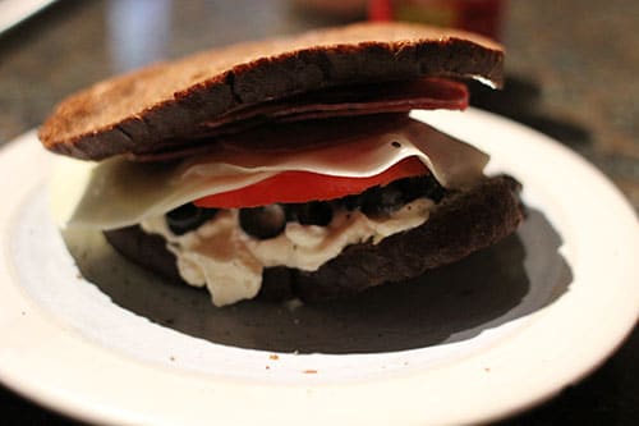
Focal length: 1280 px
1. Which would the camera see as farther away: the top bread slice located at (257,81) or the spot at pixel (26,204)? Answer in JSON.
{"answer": "spot at pixel (26,204)"}
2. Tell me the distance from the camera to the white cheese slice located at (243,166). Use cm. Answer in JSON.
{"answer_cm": 35.6}
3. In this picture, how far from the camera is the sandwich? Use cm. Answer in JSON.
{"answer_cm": 35.3}
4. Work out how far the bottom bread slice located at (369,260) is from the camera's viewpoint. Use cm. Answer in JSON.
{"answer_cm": 35.4}
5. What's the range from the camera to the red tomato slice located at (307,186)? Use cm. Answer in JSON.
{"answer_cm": 35.2}
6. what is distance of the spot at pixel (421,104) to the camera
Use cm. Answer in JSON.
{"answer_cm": 35.5}
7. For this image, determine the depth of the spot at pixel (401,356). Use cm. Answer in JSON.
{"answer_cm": 33.3}
